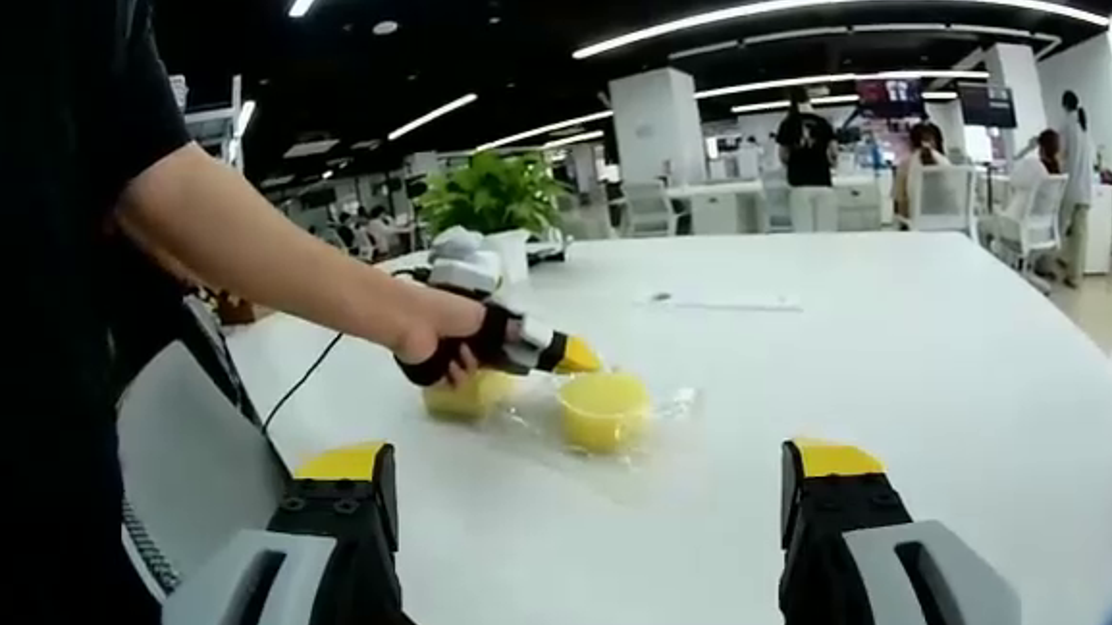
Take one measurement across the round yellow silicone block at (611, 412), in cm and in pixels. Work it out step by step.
Real span ≈ 7.1 cm
Endpoints: (563, 412), (648, 412)
Span in the image = 648 − 563 = 85 px
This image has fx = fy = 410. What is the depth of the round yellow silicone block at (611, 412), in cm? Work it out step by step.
Distance from the camera = focal length × real span / span in the image = 410 × 7.1 / 85 = 34.2 cm
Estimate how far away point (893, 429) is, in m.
0.244
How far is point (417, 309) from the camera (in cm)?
31.2
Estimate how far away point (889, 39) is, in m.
3.883
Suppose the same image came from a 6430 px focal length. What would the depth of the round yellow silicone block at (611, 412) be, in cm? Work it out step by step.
Distance from the camera = focal length × real span / span in the image = 6430 × 7.1 / 85 = 537.1 cm
